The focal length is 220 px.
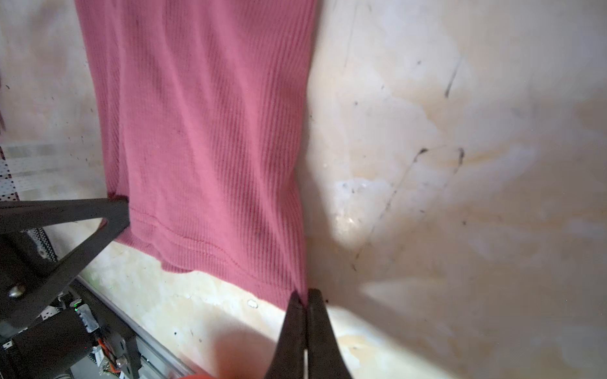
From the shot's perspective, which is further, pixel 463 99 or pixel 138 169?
pixel 138 169

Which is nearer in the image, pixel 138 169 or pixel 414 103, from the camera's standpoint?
pixel 414 103

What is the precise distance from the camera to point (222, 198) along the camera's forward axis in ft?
0.34

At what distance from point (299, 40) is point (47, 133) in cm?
31.9

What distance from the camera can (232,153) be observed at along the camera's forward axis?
100 millimetres

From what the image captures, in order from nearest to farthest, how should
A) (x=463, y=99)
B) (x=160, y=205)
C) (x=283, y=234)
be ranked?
(x=463, y=99), (x=283, y=234), (x=160, y=205)

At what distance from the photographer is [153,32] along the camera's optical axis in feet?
0.36

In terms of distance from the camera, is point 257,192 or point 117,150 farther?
point 117,150

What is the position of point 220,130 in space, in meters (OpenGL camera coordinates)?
(-0.038, 0.025, -0.099)

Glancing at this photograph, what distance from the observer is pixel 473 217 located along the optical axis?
7.0 cm

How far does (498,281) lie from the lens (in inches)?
2.78

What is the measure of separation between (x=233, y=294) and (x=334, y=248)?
0.273ft

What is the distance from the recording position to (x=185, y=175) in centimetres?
12.2

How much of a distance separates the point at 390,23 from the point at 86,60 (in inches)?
8.38

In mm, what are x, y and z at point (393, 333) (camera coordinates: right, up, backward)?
(38, -57, -93)

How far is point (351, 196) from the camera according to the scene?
8.7cm

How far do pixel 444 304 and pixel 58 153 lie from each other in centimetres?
36.0

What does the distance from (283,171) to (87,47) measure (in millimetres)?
170

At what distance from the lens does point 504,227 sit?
0.07 metres

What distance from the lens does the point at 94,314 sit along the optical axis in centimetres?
27.6

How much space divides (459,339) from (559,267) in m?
0.04

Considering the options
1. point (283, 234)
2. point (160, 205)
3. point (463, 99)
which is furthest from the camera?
point (160, 205)

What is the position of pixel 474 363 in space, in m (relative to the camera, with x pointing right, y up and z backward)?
(0.062, -0.059, -0.080)
